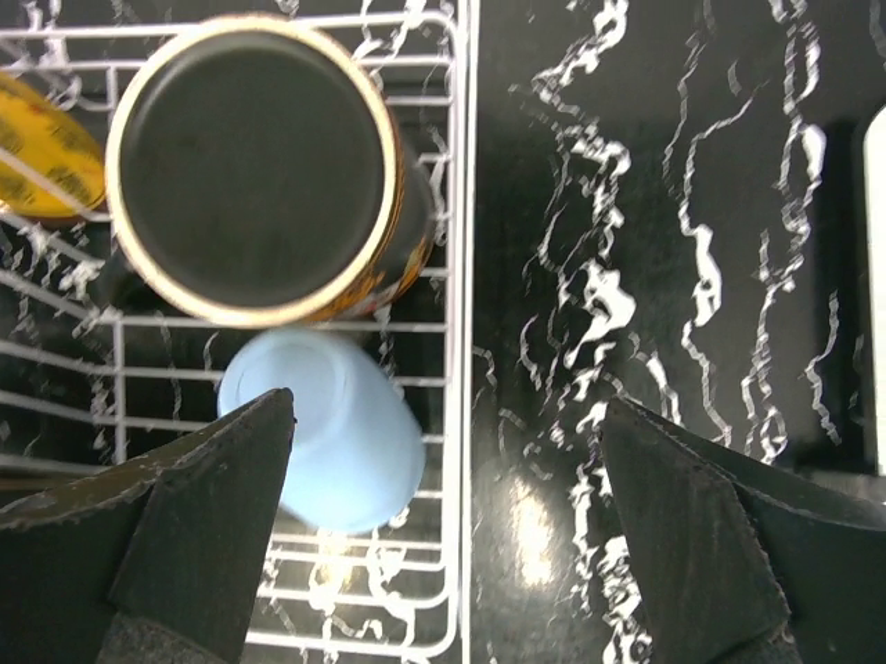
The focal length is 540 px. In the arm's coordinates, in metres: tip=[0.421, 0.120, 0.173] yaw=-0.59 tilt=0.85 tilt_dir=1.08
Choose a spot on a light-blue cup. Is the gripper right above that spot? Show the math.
Light-blue cup: at (355, 469)
Where the gripper would land: (480, 363)
Error right in the picture ≈ -0.043 m
Error up in the picture ≈ -0.033 m
Picture right, in the arm's axes = (cos(yaw), sin(yaw)) = (cos(-0.59), sin(-0.59)) = (0.831, -0.556)
Picture up, in the arm's axes = (-sin(yaw), cos(yaw)) = (0.556, 0.831)
Move = error right * picture right + error up * picture up = -0.043 * (0.831, -0.556) + (-0.033) * (0.556, 0.831) = (-0.054, -0.004) m
Goal = tip + move = (0.421, 0.120) + (-0.054, -0.004) = (0.367, 0.116) m
Distance to move = sqrt((-0.054)^2 + (-0.004)^2) = 0.054 m
Lined up (within 0.02 m)? 0.054 >= 0.02, so no
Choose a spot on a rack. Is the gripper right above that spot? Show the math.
Rack: at (377, 594)
Where the gripper would land: (480, 363)
Error right in the picture ≈ -0.065 m
Error up in the picture ≈ -0.141 m
Picture right, in the arm's axes = (cos(yaw), sin(yaw)) = (cos(-0.59), sin(-0.59)) = (0.831, -0.556)
Picture up, in the arm's axes = (-sin(yaw), cos(yaw)) = (0.556, 0.831)
Move = error right * picture right + error up * picture up = -0.065 * (0.831, -0.556) + (-0.141) * (0.556, 0.831) = (-0.132, -0.081) m
Goal = tip + move = (0.421, 0.120) + (-0.132, -0.081) = (0.289, 0.039) m
Distance to move = sqrt((-0.132)^2 + (-0.081)^2) = 0.155 m
Lined up (within 0.02 m)? 0.155 >= 0.02, so no
